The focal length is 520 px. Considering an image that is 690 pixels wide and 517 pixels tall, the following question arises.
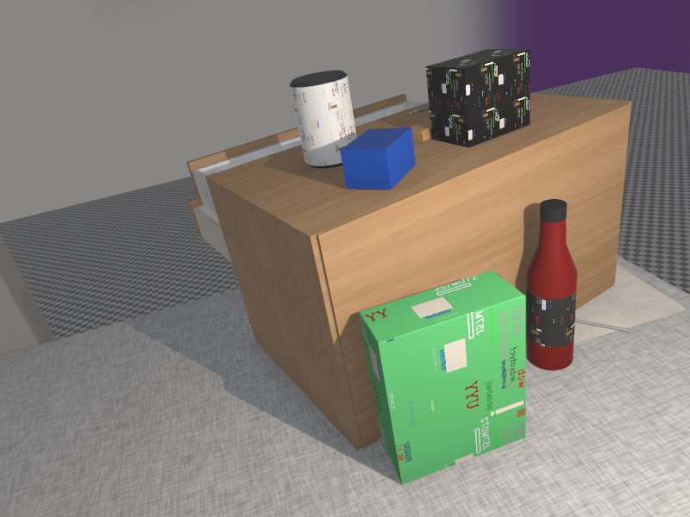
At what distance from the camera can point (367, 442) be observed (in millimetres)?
635

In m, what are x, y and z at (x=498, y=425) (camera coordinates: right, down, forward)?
(0.173, 0.189, 0.586)

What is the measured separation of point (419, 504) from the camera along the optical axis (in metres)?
0.56

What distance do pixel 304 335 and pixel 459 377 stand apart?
19.6cm

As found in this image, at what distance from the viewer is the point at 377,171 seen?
0.57m

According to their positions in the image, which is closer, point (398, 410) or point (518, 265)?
point (398, 410)

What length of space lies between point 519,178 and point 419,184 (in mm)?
145

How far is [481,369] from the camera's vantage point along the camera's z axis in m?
0.54

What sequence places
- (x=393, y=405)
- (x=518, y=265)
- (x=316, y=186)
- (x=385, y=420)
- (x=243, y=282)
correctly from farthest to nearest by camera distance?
(x=243, y=282) → (x=518, y=265) → (x=316, y=186) → (x=385, y=420) → (x=393, y=405)

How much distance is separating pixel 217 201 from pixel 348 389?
32.6 cm

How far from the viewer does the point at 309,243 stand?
50.6 centimetres

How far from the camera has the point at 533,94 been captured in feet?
2.74

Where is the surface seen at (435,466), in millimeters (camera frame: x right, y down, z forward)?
(102, 235, 584)

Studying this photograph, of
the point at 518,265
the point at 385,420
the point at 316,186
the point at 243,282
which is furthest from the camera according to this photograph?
the point at 243,282

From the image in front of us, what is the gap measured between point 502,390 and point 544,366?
0.548 ft

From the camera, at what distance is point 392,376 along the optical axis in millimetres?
510

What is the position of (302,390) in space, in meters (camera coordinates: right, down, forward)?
(-0.061, 0.189, 0.742)

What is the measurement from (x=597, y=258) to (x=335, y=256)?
47.8cm

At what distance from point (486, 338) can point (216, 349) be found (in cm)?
50.2

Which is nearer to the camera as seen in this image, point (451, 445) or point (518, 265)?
point (451, 445)

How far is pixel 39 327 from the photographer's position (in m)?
1.64

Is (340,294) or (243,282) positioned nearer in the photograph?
(340,294)

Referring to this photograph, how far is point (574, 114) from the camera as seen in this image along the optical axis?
0.71 meters
